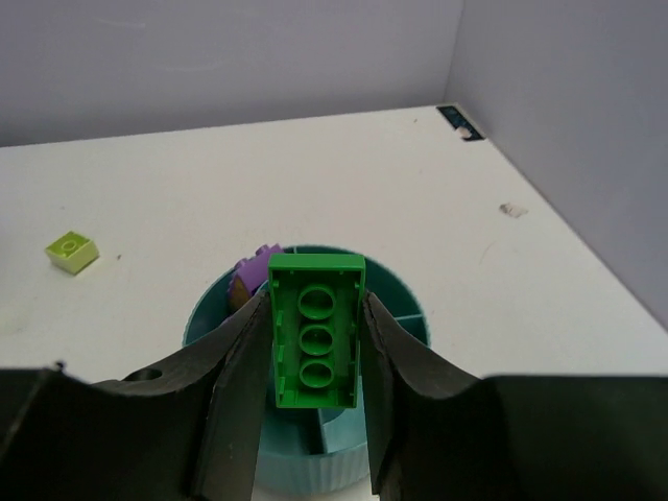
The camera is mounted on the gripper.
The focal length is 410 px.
* **shallower of the spot at 237,43 and the spot at 435,63:** the spot at 237,43
* **the spot at 113,187 camera range:** 498 mm
* **distance the spot at 113,187 to the spot at 435,63:** 517 mm
